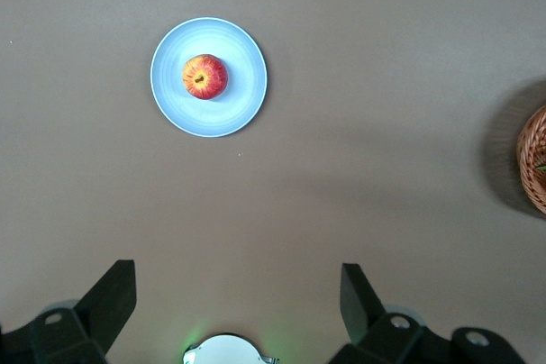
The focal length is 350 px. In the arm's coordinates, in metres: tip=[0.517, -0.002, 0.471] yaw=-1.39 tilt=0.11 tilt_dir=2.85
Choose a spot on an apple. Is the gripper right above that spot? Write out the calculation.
Apple: at (204, 77)
Spot straight below the gripper: (267, 137)
Offset right in the picture ≈ -0.096 m
Offset up in the picture ≈ 0.108 m
Picture right, in the arm's axes = (cos(yaw), sin(yaw)) = (cos(-1.39), sin(-1.39)) = (0.180, -0.984)
Picture up, in the arm's axes = (-sin(yaw), cos(yaw)) = (0.984, 0.180)
Move = offset right × picture right + offset up × picture up = -0.096 × (0.180, -0.984) + 0.108 × (0.984, 0.180) = (0.089, 0.114) m
Target = tip + move = (0.517, -0.002) + (0.089, 0.114) = (0.606, 0.112) m
Distance to move = √(0.089² + 0.114²) = 0.145 m
Lined up (within 0.02 m)? 0.145 ≥ 0.02, so no
